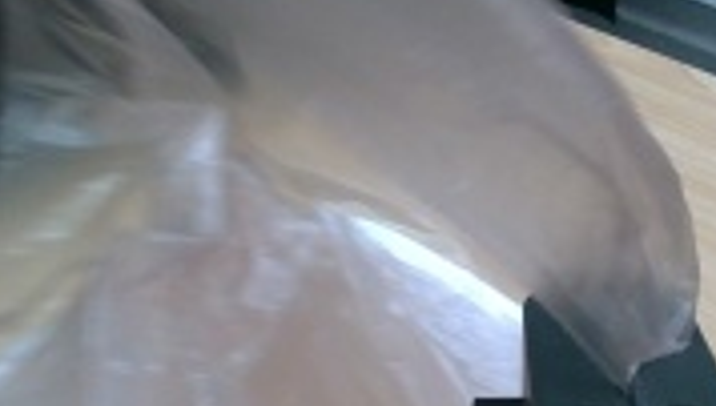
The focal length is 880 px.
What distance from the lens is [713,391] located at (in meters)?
0.079

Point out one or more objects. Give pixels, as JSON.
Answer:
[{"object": "bag", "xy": [275, 215]}]

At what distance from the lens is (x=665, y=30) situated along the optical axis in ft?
5.652

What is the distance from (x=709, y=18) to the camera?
1672 millimetres

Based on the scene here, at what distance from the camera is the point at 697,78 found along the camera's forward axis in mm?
532
